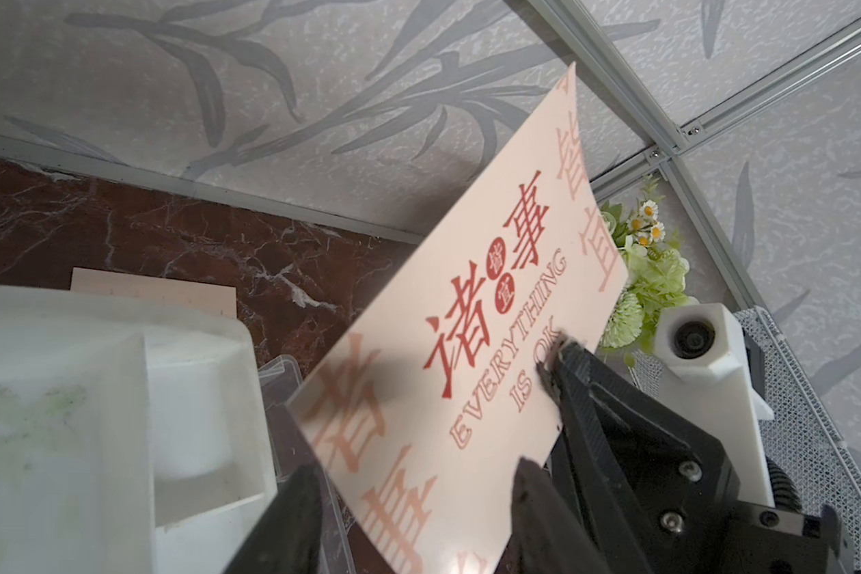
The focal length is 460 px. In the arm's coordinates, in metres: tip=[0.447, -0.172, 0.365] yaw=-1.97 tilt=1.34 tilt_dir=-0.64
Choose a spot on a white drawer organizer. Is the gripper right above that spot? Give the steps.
White drawer organizer: at (19, 456)
Going straight down, the gripper lands at: (362, 503)
Offset right in the picture ≈ -0.053 m
Offset up in the picture ≈ 0.028 m
Picture right, in the arm's axes = (cos(yaw), sin(yaw)) = (cos(-1.97), sin(-1.97)) = (-0.389, -0.921)
Picture up, in the arm's axes = (-sin(yaw), cos(yaw)) = (0.921, -0.389)
Move = offset right · picture right + offset up · picture up = -0.053 · (-0.389, -0.921) + 0.028 · (0.921, -0.389) = (0.046, 0.038) m
Target = tip + move = (0.447, -0.172) + (0.046, 0.038) = (0.493, -0.134) m
Length of the move = √(0.046² + 0.038²) = 0.060 m
Lined up (within 0.02 m)? 0.060 ≥ 0.02, so no
